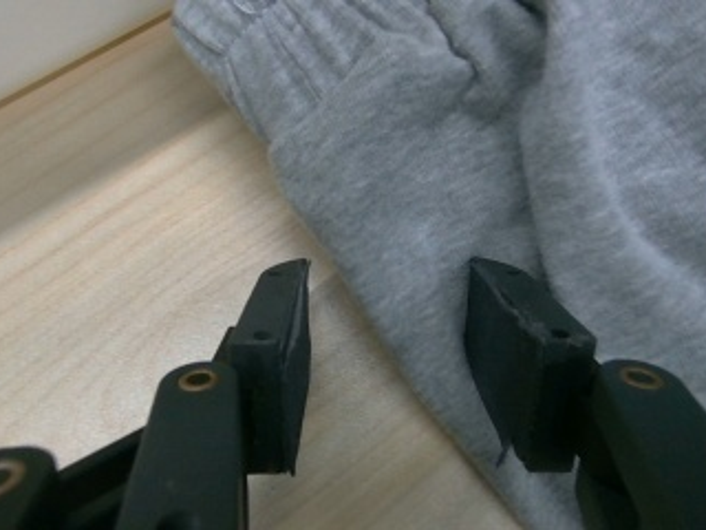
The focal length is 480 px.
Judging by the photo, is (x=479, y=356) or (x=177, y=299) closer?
(x=479, y=356)

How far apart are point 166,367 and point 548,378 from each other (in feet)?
0.28

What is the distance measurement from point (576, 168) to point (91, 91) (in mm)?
132

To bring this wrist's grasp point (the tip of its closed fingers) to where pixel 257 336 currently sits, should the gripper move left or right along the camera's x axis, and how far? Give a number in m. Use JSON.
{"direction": "left", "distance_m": 0.024}

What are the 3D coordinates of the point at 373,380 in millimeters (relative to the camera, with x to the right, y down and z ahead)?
(5, 27, 113)

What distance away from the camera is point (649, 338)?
97mm

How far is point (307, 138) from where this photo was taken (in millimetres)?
99

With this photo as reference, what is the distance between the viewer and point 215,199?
0.13m

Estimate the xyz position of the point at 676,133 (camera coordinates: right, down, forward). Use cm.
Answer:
(7.2, -2.9, 10.7)

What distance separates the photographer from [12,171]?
0.421 feet

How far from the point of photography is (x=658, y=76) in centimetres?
10.7

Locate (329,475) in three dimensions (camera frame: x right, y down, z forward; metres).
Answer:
(-0.005, 0.046, 0.105)

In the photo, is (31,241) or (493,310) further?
(31,241)

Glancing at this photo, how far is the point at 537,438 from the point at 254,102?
0.09 meters

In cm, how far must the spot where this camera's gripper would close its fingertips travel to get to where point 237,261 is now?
4.0

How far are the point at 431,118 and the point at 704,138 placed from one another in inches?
2.37

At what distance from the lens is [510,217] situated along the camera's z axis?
0.359 feet

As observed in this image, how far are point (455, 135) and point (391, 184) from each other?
0.02m

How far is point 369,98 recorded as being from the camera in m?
0.10

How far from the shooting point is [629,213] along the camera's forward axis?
0.337ft

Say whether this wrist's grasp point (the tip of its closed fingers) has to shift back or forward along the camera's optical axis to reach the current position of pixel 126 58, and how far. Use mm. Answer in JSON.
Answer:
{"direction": "forward", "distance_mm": 28}

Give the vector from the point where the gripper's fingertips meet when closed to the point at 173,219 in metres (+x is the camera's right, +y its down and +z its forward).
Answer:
(-0.056, -0.019, 0.011)

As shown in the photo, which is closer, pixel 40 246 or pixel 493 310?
pixel 493 310

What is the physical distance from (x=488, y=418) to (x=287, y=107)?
7.8 centimetres

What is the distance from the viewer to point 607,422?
64 millimetres
